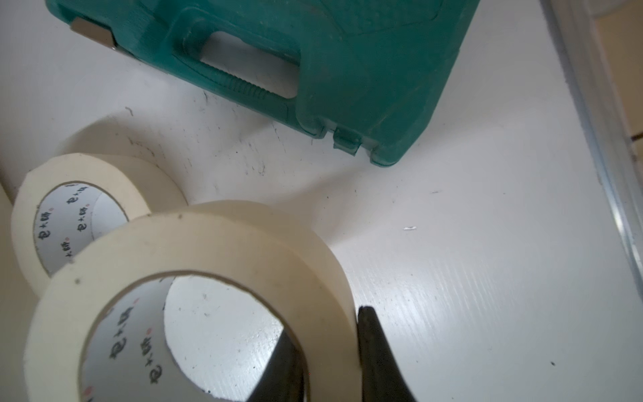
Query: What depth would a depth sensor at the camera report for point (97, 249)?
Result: roughly 6.9cm
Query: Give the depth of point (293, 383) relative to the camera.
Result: roughly 6.6cm
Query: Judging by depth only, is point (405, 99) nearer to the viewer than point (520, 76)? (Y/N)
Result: Y
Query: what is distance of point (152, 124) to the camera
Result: roughly 18.6cm
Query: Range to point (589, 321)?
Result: roughly 17.7cm
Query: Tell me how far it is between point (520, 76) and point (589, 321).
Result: roughly 18.6cm
